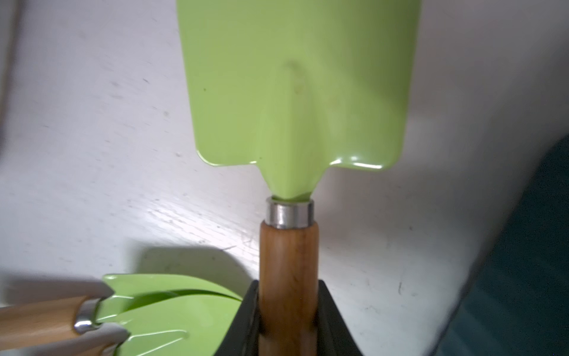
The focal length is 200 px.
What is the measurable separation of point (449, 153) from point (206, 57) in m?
0.149

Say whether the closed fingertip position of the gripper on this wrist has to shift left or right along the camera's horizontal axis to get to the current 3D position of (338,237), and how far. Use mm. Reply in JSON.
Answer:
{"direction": "right", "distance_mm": 36}

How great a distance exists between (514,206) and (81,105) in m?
0.286

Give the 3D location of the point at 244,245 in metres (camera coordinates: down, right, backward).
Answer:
(0.044, -0.028, -0.136)

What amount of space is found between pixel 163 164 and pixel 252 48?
9.5 centimetres

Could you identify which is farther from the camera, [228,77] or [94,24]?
[94,24]

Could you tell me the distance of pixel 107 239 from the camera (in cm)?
13.5

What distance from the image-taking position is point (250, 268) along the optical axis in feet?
0.452

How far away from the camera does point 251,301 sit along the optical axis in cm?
7.8

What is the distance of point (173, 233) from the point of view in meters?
0.134

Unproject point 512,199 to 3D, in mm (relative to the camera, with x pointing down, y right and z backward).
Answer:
(15, 151, -132)

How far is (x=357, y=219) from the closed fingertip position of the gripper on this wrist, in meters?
0.066

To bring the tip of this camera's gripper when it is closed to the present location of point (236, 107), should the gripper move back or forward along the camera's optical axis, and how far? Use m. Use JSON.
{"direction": "back", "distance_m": 0.019}

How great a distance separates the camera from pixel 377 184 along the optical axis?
0.430ft

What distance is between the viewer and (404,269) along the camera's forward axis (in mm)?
137

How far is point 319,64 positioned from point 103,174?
147 mm

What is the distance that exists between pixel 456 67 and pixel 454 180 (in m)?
0.066

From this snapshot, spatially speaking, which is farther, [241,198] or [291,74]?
[241,198]

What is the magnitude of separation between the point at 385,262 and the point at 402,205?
3.9 cm

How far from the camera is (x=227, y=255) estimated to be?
136 millimetres

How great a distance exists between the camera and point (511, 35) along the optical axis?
0.120 metres

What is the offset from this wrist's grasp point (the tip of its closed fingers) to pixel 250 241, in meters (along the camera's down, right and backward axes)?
(-0.010, -0.024, -0.040)

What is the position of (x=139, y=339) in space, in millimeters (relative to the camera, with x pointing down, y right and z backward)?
(104, -99, -136)

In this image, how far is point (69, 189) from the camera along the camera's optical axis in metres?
0.131
